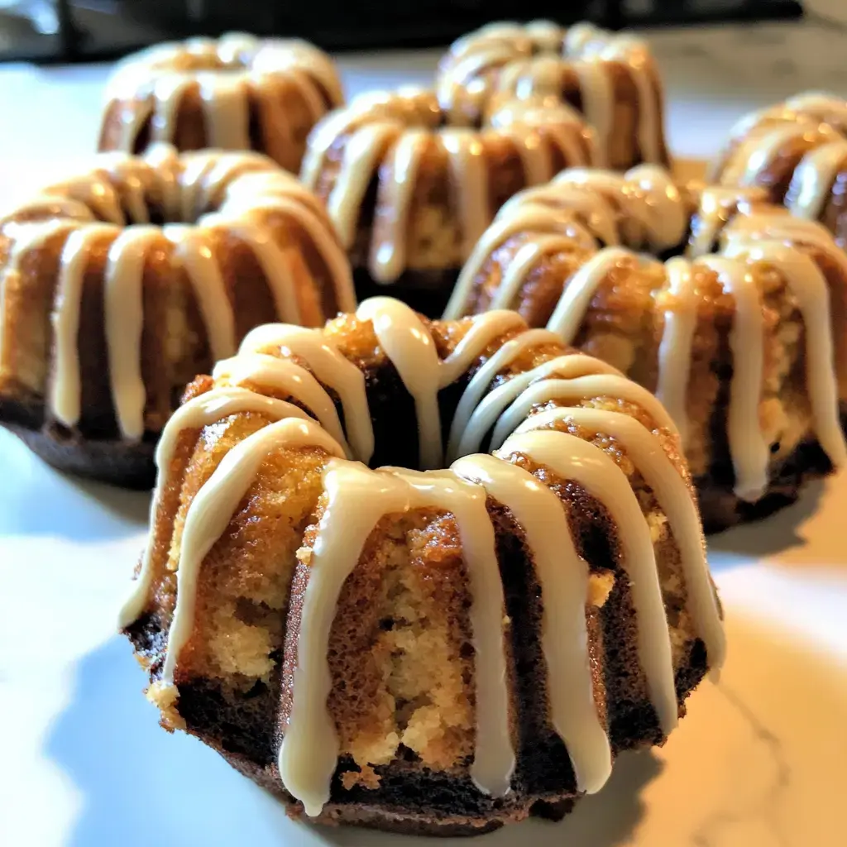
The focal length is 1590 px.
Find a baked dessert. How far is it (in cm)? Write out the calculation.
Location: (422, 568)
Endpoints: (150, 538), (714, 602)
Size in pixels = √((714 - 150)² + (602 - 538)²) = 568 px
Actual size ≈ 9.3 cm
Distance = focal length × actual size / size in pixels = 1590 × 9.3 / 568 = 26.0 cm
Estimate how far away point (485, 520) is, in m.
0.251
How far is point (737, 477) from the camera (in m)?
0.340
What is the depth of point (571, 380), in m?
0.282
